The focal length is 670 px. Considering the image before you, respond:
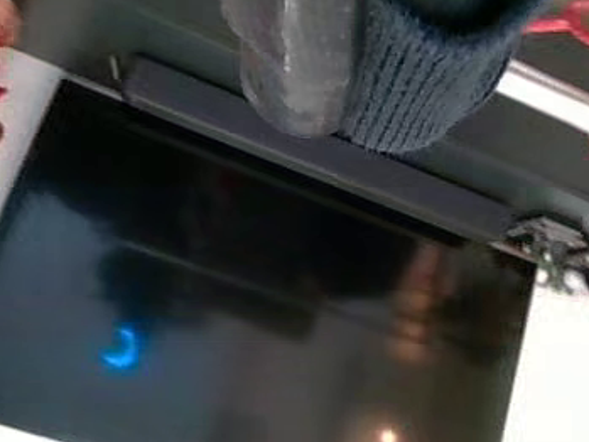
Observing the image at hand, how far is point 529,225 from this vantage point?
0.998m

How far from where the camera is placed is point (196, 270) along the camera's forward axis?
932 mm

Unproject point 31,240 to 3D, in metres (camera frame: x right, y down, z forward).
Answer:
(-0.344, 0.024, 0.888)

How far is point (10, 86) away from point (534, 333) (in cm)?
92.5

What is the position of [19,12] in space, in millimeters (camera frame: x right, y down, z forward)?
(-348, -264, 836)

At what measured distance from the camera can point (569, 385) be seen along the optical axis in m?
1.153

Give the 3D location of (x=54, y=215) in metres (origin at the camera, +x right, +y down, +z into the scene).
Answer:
(-0.317, -0.009, 0.897)

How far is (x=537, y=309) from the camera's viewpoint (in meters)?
1.157

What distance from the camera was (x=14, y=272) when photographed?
881 mm

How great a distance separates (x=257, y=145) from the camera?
0.888 m

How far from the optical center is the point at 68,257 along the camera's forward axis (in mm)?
897

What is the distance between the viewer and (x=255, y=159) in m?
0.965

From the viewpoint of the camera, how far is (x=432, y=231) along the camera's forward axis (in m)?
1.027
